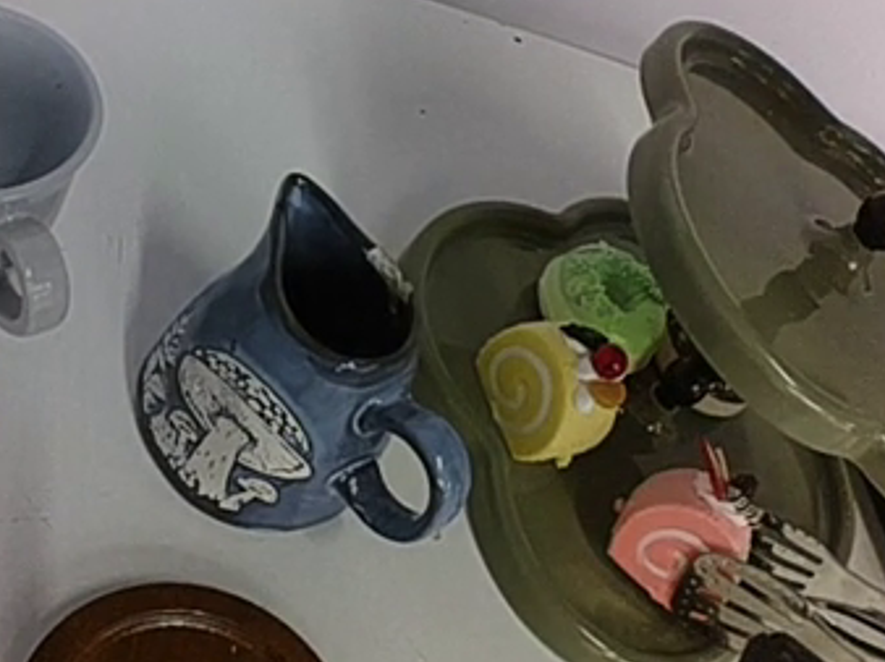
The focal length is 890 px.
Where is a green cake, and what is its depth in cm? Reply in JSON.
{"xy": [608, 294], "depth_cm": 41.4}
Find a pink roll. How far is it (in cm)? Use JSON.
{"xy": [679, 535], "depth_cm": 32.2}
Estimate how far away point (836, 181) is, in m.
0.388
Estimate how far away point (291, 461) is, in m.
0.280
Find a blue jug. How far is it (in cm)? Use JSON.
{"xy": [278, 385], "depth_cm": 26.6}
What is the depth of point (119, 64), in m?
0.426
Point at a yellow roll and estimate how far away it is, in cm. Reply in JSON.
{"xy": [545, 385], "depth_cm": 35.5}
